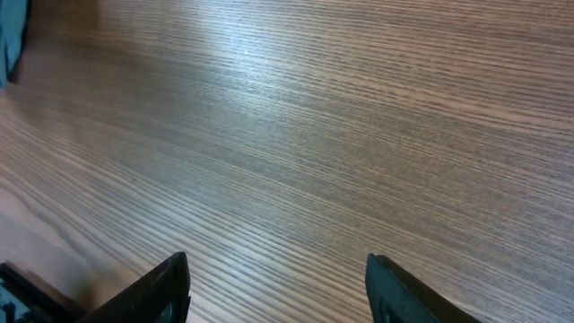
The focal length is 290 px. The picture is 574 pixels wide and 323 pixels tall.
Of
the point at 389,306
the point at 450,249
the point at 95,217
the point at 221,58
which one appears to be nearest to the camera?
the point at 389,306

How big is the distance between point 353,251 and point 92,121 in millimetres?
313

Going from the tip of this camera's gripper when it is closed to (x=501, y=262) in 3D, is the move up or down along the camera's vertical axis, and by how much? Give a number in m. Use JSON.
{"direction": "down", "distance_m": 0.030}

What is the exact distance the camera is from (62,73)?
34.3 centimetres

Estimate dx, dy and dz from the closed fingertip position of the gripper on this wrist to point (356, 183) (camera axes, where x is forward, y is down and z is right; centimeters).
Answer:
(12.2, -1.8, 5.4)

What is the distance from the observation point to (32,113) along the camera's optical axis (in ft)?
1.231

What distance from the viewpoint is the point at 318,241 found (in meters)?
0.233

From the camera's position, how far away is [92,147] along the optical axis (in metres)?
0.333

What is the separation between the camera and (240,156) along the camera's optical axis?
25.4 cm

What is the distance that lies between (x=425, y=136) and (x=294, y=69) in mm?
108

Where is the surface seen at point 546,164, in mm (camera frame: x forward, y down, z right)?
(171, 2, 156)

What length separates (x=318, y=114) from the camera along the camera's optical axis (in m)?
0.223

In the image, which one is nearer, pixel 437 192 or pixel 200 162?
pixel 437 192

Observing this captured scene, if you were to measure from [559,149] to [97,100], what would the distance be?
0.405 metres

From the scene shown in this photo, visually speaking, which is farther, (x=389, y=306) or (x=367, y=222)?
(x=367, y=222)

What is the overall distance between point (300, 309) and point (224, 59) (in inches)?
8.82

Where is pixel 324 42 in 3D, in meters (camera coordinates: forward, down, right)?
(0.216, -0.088, 0.030)

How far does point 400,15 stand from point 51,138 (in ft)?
1.360

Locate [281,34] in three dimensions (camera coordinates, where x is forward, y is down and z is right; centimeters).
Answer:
(22.9, -9.9, -0.2)

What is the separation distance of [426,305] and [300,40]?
204 millimetres

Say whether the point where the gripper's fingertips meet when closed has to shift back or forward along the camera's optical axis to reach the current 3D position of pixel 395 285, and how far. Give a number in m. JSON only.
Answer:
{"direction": "back", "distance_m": 0.022}

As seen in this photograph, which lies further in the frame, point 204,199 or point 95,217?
point 95,217

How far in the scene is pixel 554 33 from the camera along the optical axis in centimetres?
16.4

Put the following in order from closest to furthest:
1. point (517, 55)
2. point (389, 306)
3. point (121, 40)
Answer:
point (389, 306)
point (517, 55)
point (121, 40)

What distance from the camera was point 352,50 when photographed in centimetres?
20.9

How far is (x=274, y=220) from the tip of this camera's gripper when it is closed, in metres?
0.153

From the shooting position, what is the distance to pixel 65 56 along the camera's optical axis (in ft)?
1.108
